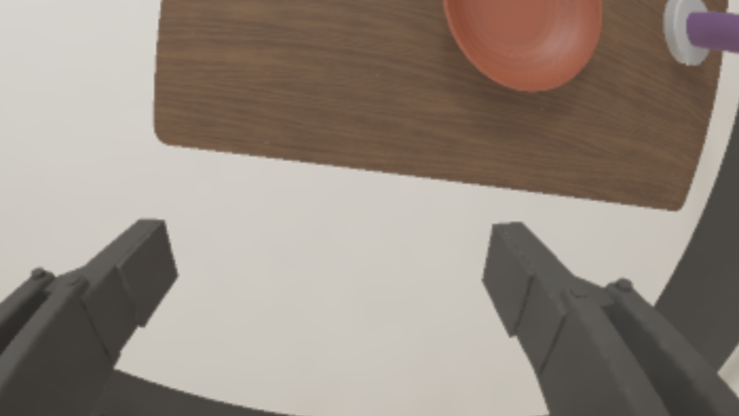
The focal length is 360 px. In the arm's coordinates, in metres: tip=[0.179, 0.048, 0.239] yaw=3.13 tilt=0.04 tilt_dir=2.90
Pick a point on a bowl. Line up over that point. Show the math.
Bowl: at (522, 1)
Where the gripper would land: (334, 121)
Error right in the image ≈ 0.169 m
Error up in the image ≈ 0.121 m
Image right, in the arm's axes = (cos(yaw), sin(yaw)) = (cos(3.13), sin(3.13)) = (-1.000, 0.012)
Image up, in the arm's axes = (-sin(yaw), cos(yaw)) = (-0.012, -1.000)
Move = error right × image right + error up × image up = 0.169 × (-1.000, 0.012) + 0.121 × (-0.012, -1.000) = (-0.170, -0.119) m
New position = tip + move = (0.179, 0.048) + (-0.170, -0.119) = (0.009, -0.071) m
Length of the move = √((-0.170)² + (-0.119)²) = 0.208 m
Already lined up (within 0.02 m)? 0.208 ≥ 0.02, so no
